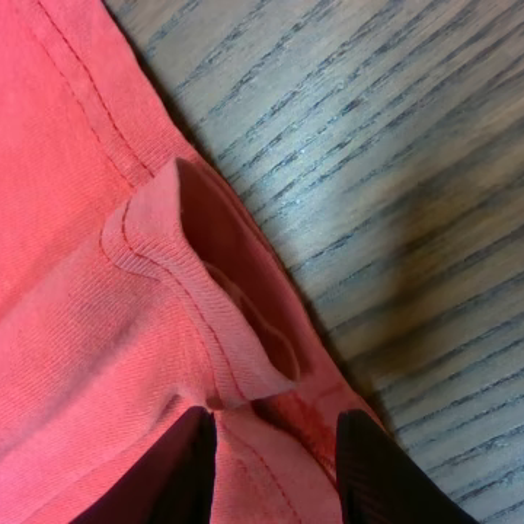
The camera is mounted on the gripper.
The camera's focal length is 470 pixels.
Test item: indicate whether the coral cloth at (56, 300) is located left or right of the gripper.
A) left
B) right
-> A)
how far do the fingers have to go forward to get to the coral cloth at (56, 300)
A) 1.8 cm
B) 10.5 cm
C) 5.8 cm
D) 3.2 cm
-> A)
